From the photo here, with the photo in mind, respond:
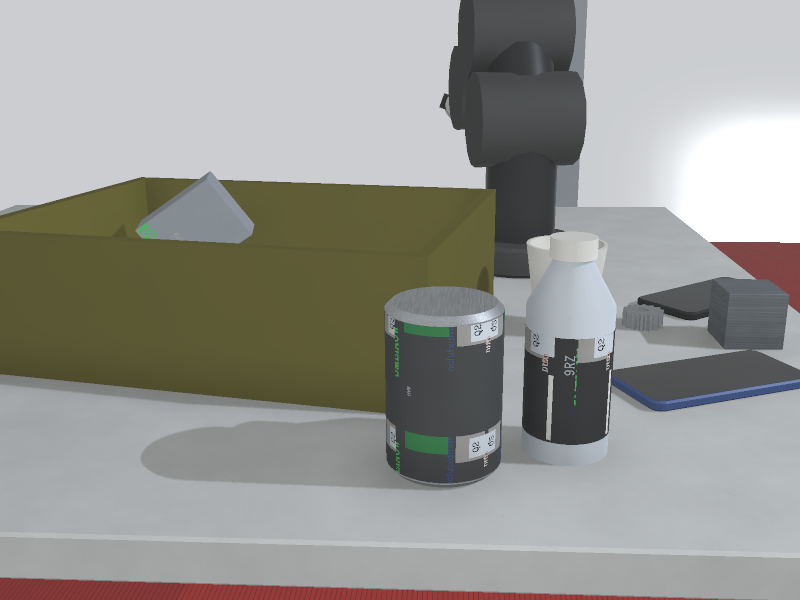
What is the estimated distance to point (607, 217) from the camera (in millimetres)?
1359

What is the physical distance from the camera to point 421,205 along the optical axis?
2.943ft

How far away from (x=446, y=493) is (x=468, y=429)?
0.04 m

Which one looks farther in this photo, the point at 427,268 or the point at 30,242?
the point at 30,242

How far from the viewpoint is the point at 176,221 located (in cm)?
88.1

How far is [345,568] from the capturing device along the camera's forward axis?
48.5 centimetres

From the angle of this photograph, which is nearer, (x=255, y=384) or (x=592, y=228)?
(x=255, y=384)

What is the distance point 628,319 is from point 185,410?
1.383 ft

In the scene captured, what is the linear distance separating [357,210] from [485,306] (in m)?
0.41

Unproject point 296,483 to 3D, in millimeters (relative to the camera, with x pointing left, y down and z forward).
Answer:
(64, 114, 545)

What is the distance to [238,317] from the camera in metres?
0.66

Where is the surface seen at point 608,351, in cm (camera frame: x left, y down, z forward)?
(-13.1, 3.2, 55.3)

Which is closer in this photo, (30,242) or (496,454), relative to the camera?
(496,454)

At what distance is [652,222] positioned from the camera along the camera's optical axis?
1.32 metres

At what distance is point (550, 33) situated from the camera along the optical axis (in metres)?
1.00

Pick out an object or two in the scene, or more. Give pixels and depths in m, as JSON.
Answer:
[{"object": "box", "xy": [199, 216], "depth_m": 0.880}, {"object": "gear", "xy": [642, 317], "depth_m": 0.821}]

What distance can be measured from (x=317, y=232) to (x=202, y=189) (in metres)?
0.13

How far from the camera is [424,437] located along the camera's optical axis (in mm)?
528
